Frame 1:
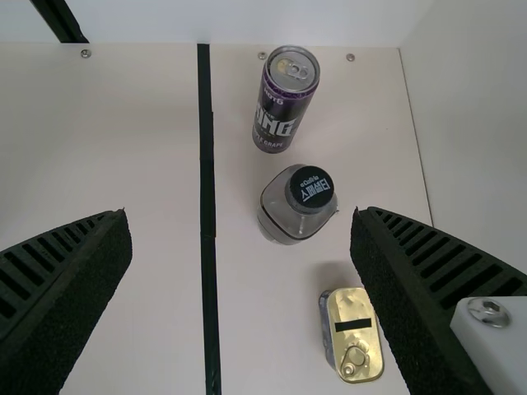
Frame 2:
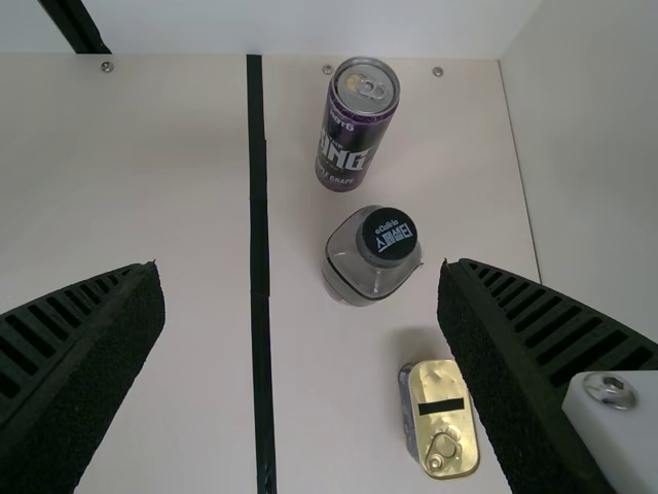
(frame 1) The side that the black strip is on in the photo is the left.
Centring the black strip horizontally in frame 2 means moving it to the right.
